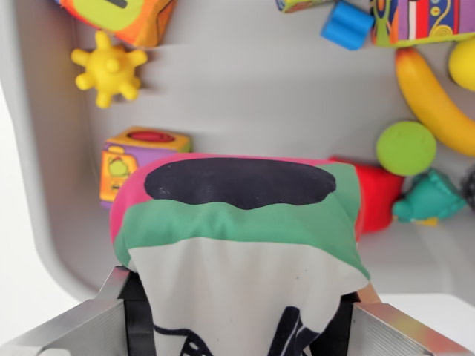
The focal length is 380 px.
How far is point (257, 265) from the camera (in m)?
0.085
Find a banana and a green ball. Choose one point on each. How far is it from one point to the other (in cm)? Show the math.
Banana: pixel (427, 99), depth ≈ 40.8 cm
Green ball: pixel (406, 147), depth ≈ 40.4 cm
Difference across the image ≈ 5.8 cm
Depth difference = 40.8 - 40.4 = 0.4 cm
Straight-line distance = √(difference across the image² + depth difference²) = √(5.8² + 0.4²) = 5.8 cm
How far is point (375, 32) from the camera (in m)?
0.401
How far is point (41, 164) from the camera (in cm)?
36.8
